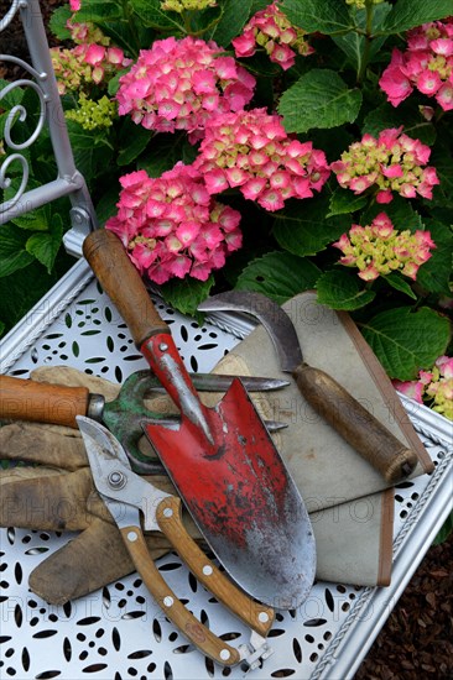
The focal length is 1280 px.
(1) What's the actual width across the red garden trowel? Tell me briefly.
Solution: Best guess: 80 mm.
(2) What's the actual width across the wooden shear handle near 211,570? Tell me briefly.
Solution: Best guess: 16 mm.
(3) What's the actual width across the hydrangea flower cluster near 182,85? Tell me briefly.
Solution: Best guess: 122 mm.
(4) Which is the far one, the green hydrangea leaf near 279,276 or the red garden trowel? Tell me briefly.
Solution: The green hydrangea leaf is the more distant one.
(5) Longest visible extent of the wooden shear handle near 211,570? Tell me briefly.
Solution: around 123 mm
(6) Taking depth into account, what's the distance between the red garden trowel near 217,453 and the green hydrangea leaf near 279,276? Tell me briefly.
Solution: Best guess: 253 mm.
(7) how far away is the hydrangea flower cluster near 182,85 from the camera in this shot
Tell me briefly.
Solution: I'd estimate 1125 mm.
(8) What is the longest dimension of the red garden trowel? Tell me briefly.
Solution: 321 mm, roughly.
